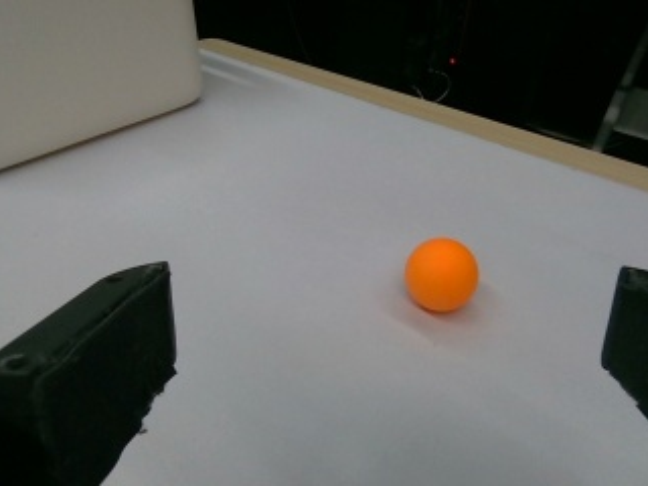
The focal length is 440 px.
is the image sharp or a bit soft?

A bit soft and grainy

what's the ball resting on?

The white tabletop

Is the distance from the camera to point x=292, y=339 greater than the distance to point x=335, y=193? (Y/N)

N.

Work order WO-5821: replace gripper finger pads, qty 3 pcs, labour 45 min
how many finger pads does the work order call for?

3 pcs

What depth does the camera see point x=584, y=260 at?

Close to 269 millimetres.

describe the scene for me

A plain orange ball sits on a white tabletop between two dark gripper fingers. A large off-white object with a rounded corner is at the upper left. Beyond the table's tan edge the background is mostly black, with a small red light.

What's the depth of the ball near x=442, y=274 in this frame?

The camera is 219 millimetres from the ball near x=442, y=274.

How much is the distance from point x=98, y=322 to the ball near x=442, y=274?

Roughly 178 millimetres in a straight line.

